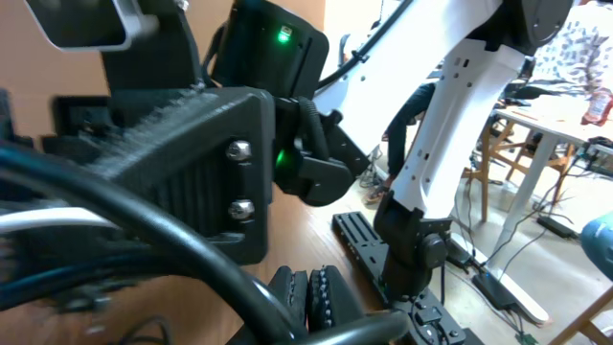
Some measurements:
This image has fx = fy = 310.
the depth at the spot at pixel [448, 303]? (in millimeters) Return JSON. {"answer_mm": 1477}
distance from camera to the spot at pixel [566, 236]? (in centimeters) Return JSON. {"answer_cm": 199.7}
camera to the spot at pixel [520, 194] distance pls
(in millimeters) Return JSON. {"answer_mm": 1687}
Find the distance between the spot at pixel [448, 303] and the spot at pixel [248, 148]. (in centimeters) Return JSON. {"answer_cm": 166.2}
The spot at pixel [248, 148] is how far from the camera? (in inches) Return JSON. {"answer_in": 4.0}
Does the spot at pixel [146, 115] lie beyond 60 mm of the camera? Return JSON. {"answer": true}
